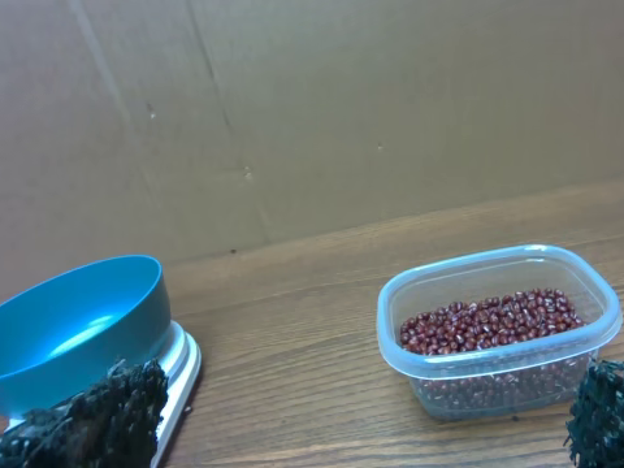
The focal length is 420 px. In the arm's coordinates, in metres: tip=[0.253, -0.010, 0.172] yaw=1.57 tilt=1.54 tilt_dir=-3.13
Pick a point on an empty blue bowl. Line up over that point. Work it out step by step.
Empty blue bowl: pixel (59, 330)
Where the gripper would land: below the image
Offset right in the image ≈ -0.341 m
Offset up in the image ≈ 0.248 m
Image right, in the arm's axes = (cos(yaw), sin(yaw)) = (cos(1.57), sin(1.57)) = (0.001, 1.000)
Image up, in the arm's axes = (-sin(yaw), cos(yaw)) = (-1.000, 0.001)
Move = offset right × image right + offset up × image up = -0.341 × (0.001, 1.000) + 0.248 × (-1.000, 0.001) = (-0.248, -0.341) m
Target = tip + move = (0.253, -0.010) + (-0.248, -0.341) = (0.005, -0.351) m
Length of the move = √((-0.248)² + (-0.341)²) = 0.422 m
Lined up before the move (within 0.02 m)? 0.422 ≥ 0.02, so no
